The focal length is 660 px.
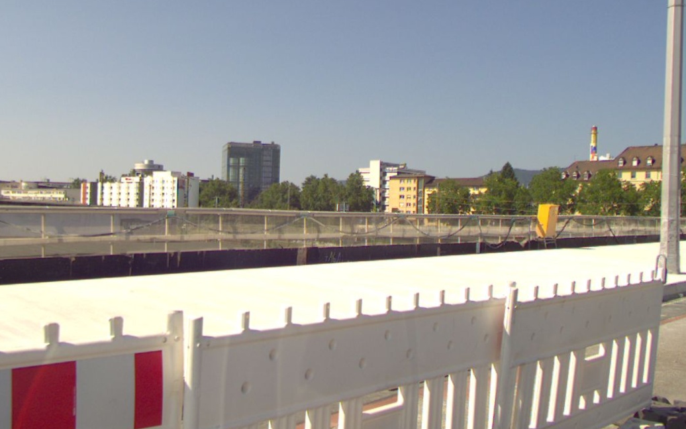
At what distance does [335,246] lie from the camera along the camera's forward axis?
15499 millimetres

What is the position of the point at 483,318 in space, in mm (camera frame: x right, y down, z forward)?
(1664, 1218, 8381)

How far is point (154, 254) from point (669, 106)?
1205cm

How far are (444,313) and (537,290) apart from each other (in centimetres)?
333

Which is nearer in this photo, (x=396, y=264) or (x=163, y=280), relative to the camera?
(x=163, y=280)

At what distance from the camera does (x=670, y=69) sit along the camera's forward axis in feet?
53.0

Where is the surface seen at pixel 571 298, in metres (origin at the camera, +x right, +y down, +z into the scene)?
(3.36, 1.21, 10.53)

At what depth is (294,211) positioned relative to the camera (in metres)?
14.4

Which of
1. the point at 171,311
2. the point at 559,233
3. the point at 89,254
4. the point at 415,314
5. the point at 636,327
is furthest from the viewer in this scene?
the point at 559,233

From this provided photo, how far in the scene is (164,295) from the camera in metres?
8.74

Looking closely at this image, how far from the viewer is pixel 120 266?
11.1 meters

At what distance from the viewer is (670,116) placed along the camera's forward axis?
16.1m

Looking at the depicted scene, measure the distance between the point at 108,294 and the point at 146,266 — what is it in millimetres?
3055

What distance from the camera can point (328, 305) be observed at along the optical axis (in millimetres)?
8636

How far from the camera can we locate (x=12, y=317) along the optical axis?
6.71m

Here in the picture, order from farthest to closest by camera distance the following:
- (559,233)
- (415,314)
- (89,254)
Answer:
1. (559,233)
2. (89,254)
3. (415,314)

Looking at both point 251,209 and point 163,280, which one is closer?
point 163,280

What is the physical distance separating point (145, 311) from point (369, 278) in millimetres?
5109

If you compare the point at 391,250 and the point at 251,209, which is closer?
the point at 251,209

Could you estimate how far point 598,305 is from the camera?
11.0 meters

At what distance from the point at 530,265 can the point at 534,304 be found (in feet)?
20.9

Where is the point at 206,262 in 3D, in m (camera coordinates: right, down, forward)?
(-2.65, 0.89, 12.54)

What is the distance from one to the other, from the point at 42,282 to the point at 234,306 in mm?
3224
